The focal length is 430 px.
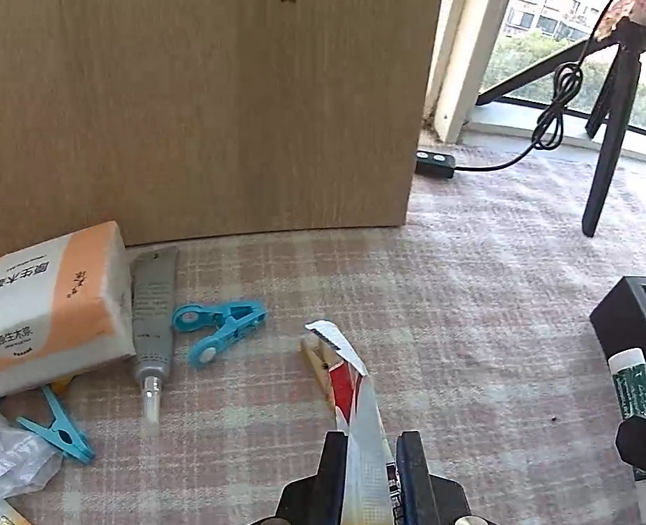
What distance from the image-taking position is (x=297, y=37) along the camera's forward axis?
0.690ft

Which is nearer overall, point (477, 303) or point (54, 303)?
point (54, 303)

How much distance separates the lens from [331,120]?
0.799ft

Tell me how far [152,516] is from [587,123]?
0.507 metres

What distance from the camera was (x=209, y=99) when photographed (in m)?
0.226

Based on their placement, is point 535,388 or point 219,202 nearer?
point 535,388

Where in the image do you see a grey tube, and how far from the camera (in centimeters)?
(152, 328), 22.6 centimeters

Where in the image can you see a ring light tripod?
(612, 139)

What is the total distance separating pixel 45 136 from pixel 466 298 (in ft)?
0.938

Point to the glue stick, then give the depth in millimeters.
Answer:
(636,387), 125 millimeters

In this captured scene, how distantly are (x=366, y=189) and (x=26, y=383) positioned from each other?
9.17 inches

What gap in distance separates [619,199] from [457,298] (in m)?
0.251

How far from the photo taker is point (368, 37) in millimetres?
214

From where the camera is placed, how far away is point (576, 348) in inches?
9.48

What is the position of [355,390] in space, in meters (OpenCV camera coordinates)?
(0.010, 0.039, 0.128)

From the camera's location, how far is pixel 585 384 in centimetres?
22.4

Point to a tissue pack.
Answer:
(40, 307)

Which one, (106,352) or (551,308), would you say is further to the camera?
(551,308)

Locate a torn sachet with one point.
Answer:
[364,453]

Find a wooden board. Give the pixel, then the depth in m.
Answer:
(138, 56), 0.202 m

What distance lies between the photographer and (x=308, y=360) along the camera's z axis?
0.738ft

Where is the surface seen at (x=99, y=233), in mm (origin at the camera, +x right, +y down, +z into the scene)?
(-129, -21, 225)

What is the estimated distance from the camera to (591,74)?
0.359m
